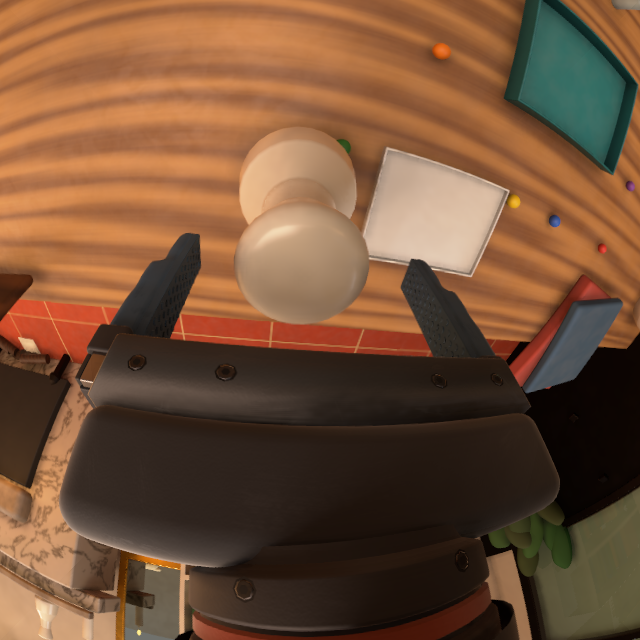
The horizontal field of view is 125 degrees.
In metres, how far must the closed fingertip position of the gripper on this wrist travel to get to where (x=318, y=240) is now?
0.036

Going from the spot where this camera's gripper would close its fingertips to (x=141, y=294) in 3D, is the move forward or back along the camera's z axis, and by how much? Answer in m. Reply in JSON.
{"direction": "back", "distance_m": 0.059}

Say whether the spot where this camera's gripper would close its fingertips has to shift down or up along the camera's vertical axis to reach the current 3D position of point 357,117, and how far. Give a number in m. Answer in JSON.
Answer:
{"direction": "up", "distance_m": 0.180}

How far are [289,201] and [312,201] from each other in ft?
0.035

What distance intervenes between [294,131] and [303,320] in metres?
0.167

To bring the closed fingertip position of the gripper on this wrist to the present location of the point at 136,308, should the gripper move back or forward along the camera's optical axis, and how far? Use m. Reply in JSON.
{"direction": "back", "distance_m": 0.065}

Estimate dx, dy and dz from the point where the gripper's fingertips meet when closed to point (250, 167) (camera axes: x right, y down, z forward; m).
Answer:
(-0.045, -0.082, 0.044)

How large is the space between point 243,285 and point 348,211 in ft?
0.408

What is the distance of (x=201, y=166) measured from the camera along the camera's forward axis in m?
0.273

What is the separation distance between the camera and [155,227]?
31.2cm

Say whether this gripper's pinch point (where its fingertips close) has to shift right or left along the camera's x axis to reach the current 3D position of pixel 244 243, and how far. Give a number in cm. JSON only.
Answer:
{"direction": "left", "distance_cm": 2.4}

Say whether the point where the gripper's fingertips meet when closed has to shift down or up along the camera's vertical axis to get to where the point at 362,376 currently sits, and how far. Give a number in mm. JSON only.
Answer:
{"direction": "down", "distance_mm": 44}

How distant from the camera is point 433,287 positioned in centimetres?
13.2

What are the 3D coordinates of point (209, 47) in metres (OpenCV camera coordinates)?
(-0.110, -0.271, 0.187)

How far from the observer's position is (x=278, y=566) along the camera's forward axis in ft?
0.102

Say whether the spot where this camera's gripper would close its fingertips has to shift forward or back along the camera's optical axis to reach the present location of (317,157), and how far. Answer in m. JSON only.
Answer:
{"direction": "forward", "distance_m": 0.034}

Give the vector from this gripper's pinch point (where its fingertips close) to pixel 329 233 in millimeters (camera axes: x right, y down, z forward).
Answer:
(10, -3, -37)

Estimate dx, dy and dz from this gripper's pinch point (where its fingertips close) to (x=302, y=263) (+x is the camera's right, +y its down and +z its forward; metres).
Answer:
(-0.001, 0.008, -0.030)

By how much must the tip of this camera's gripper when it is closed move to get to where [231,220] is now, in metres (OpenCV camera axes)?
(-0.097, -0.086, 0.171)

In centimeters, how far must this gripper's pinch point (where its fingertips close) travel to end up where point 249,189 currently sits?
8.9
